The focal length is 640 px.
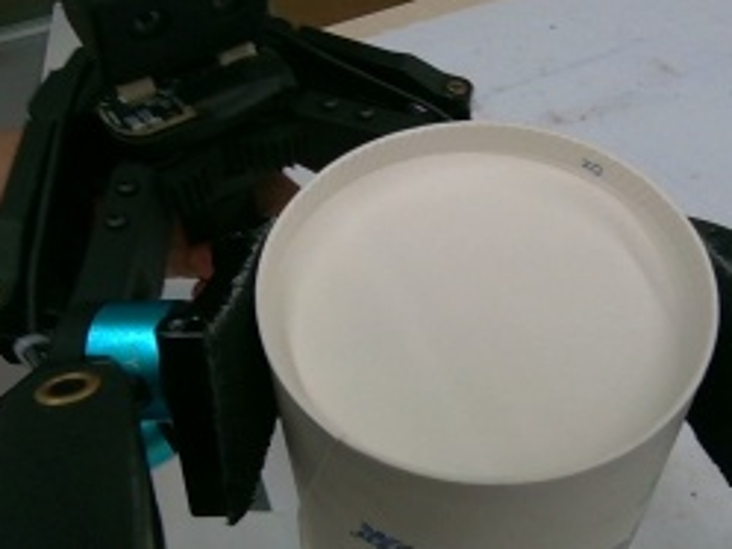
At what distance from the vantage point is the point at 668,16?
48.0 centimetres

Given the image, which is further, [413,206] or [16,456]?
[413,206]

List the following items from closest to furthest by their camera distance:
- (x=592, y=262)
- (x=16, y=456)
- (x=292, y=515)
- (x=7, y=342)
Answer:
1. (x=16, y=456)
2. (x=592, y=262)
3. (x=7, y=342)
4. (x=292, y=515)

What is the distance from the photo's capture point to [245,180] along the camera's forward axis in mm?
180

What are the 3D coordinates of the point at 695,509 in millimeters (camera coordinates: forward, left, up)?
(213, -116, -83)

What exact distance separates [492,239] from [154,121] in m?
0.104

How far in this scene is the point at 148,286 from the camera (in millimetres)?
145

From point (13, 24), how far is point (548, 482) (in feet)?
7.930

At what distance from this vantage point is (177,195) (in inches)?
6.35

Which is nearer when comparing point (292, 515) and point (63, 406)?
point (63, 406)

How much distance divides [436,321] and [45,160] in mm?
112

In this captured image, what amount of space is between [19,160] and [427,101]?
0.099m

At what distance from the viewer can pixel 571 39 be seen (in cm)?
47.3

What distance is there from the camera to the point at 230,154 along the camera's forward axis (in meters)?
0.171

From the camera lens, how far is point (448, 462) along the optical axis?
0.222 ft

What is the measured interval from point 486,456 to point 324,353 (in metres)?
0.022

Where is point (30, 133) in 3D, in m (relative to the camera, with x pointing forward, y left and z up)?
(0.154, 0.076, 0.032)

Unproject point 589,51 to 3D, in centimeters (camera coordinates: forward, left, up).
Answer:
(45.7, -16.3, 16.3)

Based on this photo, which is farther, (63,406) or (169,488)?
(169,488)

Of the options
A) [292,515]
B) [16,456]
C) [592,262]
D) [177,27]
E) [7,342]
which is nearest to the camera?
[16,456]

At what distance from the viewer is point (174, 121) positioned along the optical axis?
0.158 metres

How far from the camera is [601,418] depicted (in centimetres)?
6.9
